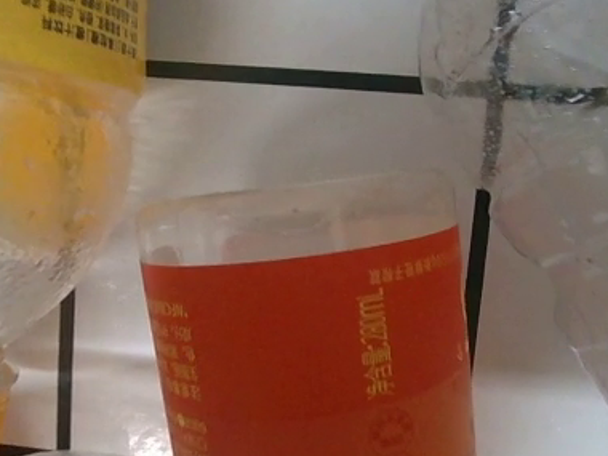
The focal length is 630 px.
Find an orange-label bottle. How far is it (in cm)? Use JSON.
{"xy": [314, 407], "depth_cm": 9.3}
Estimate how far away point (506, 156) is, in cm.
14.5
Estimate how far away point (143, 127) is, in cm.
15.2
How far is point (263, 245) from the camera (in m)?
0.092
